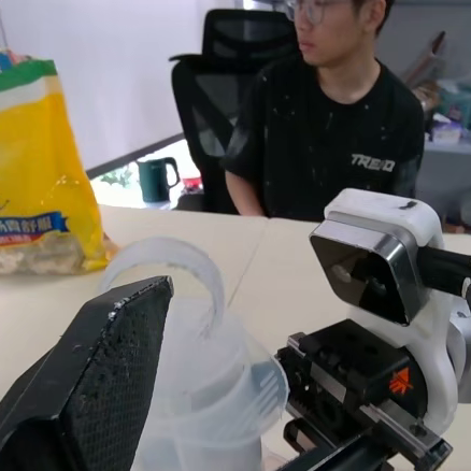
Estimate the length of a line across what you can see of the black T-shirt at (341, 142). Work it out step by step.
Real span ≈ 40.9 cm
Edges: (234, 130), (422, 152)
Span in pixels = √((422 - 234)² + (152 - 130)²) = 189 px
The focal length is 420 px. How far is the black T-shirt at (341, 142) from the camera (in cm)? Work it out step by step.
Distance = focal length × real span / span in pixels = 420 × 40.9 / 189 = 90.9 cm
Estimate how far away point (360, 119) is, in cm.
87.9
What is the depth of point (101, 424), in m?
0.066
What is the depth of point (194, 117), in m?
1.134
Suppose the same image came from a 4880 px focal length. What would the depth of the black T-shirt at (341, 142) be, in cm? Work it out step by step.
Distance = focal length × real span / span in pixels = 4880 × 40.9 / 189 = 1056.0 cm
